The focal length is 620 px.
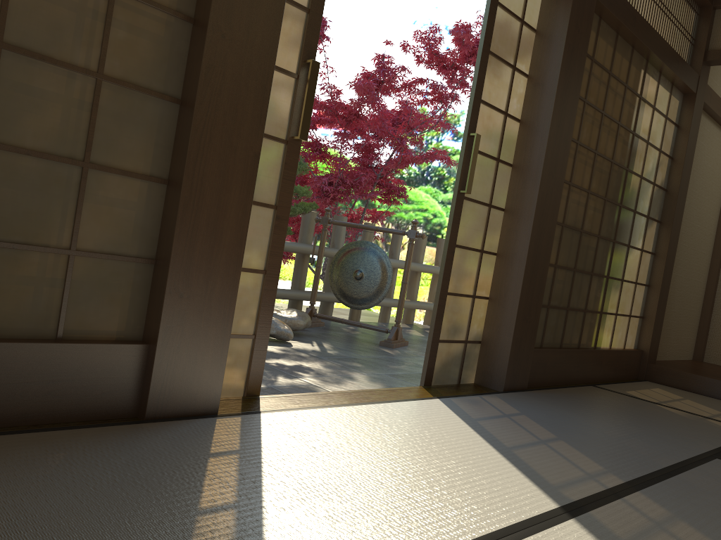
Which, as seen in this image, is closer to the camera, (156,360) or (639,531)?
(639,531)

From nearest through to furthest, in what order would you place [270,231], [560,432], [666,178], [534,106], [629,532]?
[629,532] < [270,231] < [560,432] < [534,106] < [666,178]

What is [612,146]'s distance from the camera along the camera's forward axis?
4069 mm

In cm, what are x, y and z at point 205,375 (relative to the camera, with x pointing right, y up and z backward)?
(-50, -34, -202)

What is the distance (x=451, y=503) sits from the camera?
163 cm

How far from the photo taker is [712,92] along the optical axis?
16.4ft

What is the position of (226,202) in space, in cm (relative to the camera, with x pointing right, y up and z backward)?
(-43, 21, -198)

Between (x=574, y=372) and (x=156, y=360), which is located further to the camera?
(x=574, y=372)

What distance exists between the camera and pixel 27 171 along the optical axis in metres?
1.65

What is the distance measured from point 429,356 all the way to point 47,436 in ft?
6.35

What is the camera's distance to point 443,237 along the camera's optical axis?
10463mm

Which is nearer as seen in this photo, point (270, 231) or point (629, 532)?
point (629, 532)

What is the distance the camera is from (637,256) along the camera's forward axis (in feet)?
15.2

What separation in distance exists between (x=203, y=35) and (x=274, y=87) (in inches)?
17.9

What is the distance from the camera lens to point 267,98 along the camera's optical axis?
2039 mm

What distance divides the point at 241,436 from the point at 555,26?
8.93ft

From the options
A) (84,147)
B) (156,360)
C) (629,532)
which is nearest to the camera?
(629,532)

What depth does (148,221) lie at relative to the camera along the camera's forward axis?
191cm

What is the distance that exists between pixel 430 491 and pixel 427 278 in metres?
8.83

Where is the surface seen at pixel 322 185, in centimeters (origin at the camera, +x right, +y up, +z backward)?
(-39, 88, -654)

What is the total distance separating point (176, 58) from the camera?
1.90 m

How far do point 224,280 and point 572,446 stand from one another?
1.48 m

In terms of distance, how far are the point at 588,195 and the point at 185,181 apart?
2.84m
